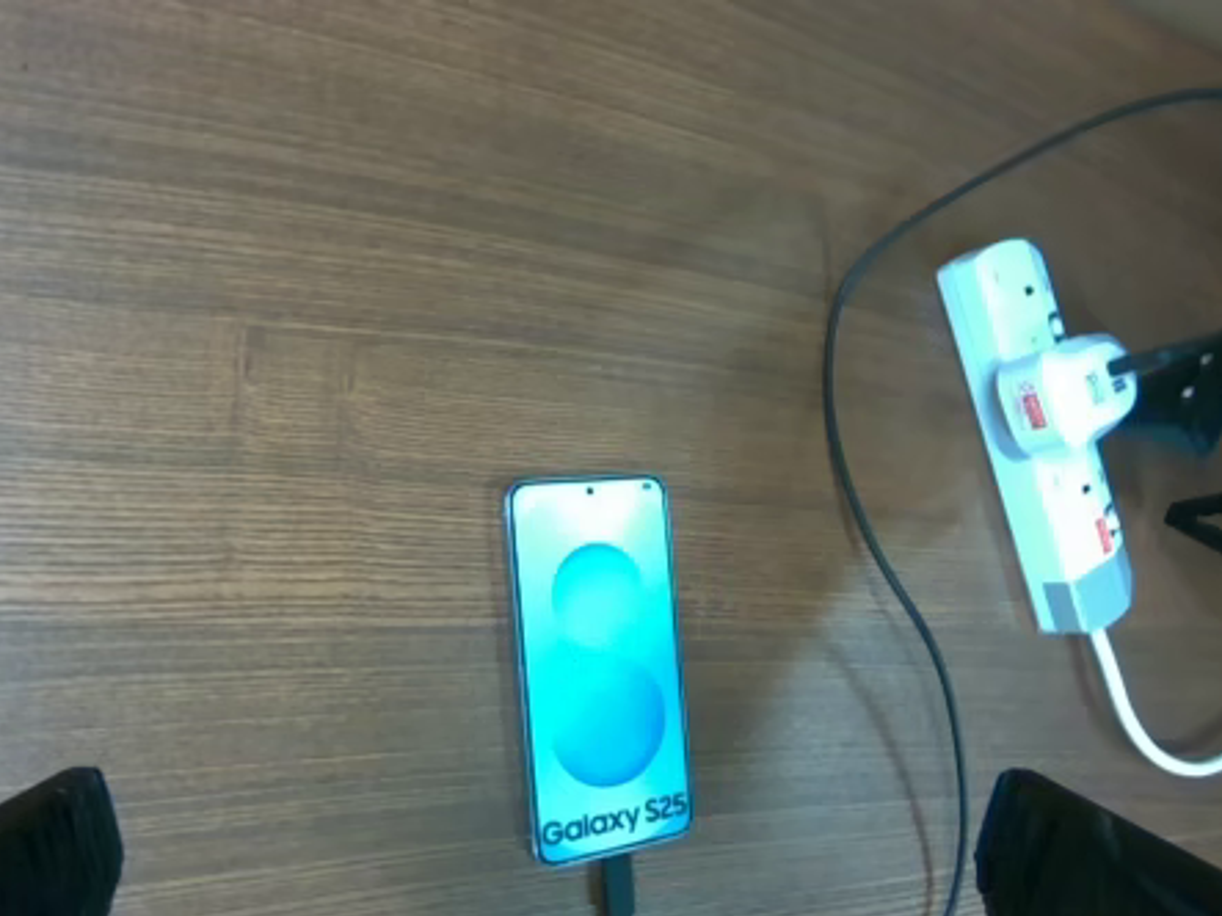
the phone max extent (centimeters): 14.5
